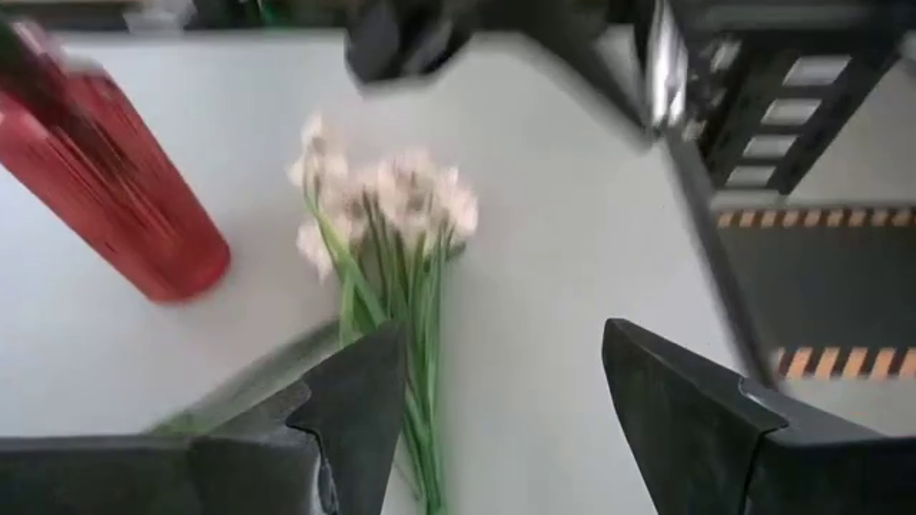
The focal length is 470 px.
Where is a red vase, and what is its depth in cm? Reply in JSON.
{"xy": [100, 172], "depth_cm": 19.3}
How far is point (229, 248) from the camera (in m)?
0.279
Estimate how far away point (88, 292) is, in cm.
26.4
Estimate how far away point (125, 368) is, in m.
0.235
